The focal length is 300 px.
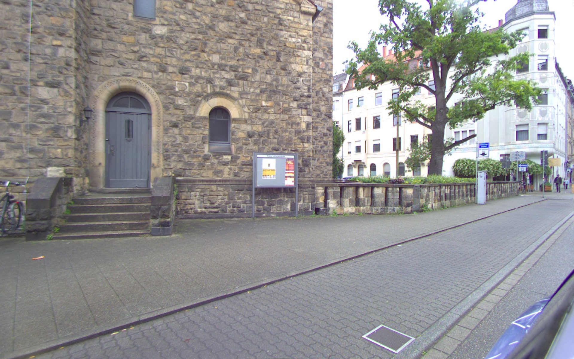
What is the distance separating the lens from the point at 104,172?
844cm

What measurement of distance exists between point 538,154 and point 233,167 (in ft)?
122

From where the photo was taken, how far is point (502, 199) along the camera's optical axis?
18340 millimetres

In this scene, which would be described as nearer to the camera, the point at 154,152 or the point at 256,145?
the point at 154,152

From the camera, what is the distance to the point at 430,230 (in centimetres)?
787

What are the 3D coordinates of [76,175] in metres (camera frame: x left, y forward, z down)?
(5.07, 7.29, -0.01)

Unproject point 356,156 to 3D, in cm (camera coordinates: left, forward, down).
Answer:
(-1207, 4885, -317)

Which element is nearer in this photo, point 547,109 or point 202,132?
point 202,132

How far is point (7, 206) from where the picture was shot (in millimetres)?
6228

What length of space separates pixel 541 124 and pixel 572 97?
26.6 meters

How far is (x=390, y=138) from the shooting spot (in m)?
45.2

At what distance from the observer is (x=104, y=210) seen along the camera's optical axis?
693 centimetres

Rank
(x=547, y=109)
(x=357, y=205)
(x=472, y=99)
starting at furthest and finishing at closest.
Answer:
(x=547, y=109), (x=472, y=99), (x=357, y=205)

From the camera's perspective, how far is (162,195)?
21.4ft

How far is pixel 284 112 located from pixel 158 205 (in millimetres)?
5054

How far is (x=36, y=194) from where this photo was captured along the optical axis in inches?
233

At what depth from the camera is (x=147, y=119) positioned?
8.82m

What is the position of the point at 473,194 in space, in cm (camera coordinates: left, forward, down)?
(-1021, 1596, 95)

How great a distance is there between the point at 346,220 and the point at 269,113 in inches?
160

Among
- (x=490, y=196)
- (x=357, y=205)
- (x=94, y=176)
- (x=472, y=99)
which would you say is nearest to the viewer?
(x=94, y=176)

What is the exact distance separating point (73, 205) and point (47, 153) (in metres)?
1.35

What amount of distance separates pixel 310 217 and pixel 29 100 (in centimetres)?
780

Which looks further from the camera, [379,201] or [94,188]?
[379,201]
